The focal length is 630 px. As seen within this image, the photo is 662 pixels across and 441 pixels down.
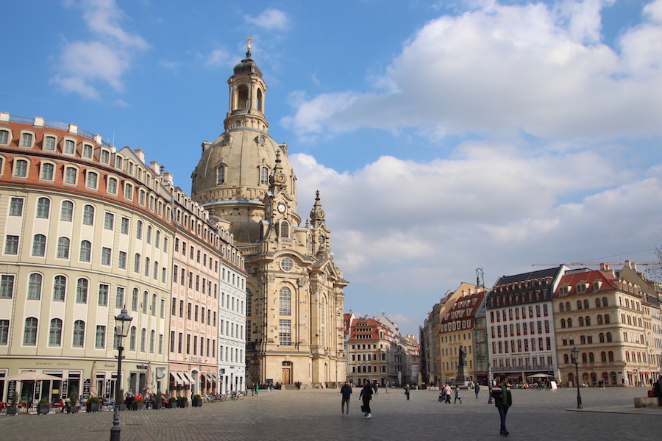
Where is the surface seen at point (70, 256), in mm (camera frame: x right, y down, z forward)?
(-17223, 2356, 41781)

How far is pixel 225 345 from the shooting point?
224 ft

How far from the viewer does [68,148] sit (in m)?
43.7

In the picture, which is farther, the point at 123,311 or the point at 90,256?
the point at 90,256

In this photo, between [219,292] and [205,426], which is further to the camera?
[219,292]

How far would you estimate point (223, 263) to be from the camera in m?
67.0

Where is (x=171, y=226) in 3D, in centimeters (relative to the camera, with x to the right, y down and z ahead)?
(-1324, 46, 5259)

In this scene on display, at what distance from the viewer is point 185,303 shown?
181 ft

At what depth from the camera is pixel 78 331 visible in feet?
136

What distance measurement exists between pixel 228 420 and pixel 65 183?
21726 millimetres

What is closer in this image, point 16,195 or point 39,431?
point 39,431

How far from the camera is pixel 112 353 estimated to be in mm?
43094

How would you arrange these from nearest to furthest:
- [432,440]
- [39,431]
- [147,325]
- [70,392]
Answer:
[432,440] < [39,431] < [70,392] < [147,325]

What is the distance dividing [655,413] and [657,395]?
16.6ft

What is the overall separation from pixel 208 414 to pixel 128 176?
795 inches

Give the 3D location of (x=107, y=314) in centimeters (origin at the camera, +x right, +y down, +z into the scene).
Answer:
(-1527, 642, 4328)

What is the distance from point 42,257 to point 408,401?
98.7ft

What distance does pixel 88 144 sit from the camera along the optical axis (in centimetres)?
4438

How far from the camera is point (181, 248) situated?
54.8 m

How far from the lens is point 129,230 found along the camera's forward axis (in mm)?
46250

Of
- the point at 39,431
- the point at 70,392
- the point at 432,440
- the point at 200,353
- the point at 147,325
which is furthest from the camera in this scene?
the point at 200,353

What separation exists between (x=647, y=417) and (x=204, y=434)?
19.0 metres

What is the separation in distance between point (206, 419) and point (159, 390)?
66.5ft
